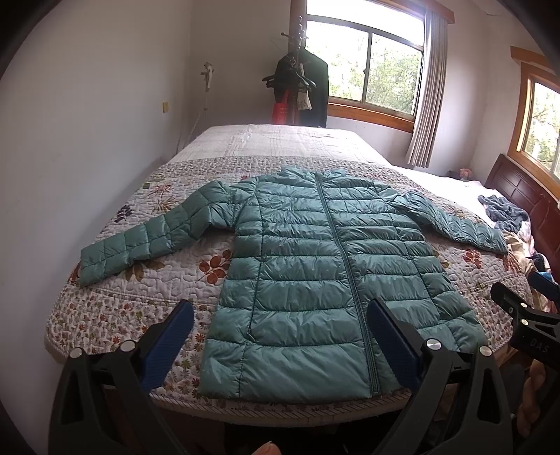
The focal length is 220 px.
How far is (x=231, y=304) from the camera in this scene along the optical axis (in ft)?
0.987

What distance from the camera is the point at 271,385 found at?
0.210 metres

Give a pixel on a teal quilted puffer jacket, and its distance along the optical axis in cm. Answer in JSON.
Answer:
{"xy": [315, 273], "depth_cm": 35.4}

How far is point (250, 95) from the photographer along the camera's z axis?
176.3 centimetres

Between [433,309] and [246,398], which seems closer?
[246,398]

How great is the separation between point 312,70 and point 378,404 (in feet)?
7.057

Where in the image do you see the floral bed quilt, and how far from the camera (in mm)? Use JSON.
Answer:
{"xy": [116, 298], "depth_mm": 289}

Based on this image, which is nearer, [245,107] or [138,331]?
[138,331]

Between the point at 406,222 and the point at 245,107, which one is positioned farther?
the point at 245,107

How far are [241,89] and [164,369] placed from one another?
2254 millimetres

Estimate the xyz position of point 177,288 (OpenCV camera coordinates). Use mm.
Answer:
(-173, 86, 319)

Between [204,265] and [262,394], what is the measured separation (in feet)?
0.786

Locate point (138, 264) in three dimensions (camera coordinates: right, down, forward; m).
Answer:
(-0.284, 0.055, 0.354)

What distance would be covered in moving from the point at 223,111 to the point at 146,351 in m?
2.253

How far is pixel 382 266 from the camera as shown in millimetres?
363

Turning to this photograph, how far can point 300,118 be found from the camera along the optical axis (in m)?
1.788

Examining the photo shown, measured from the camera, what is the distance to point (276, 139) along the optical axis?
3.298ft

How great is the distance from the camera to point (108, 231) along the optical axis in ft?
1.406

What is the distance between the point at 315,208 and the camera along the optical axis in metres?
0.508
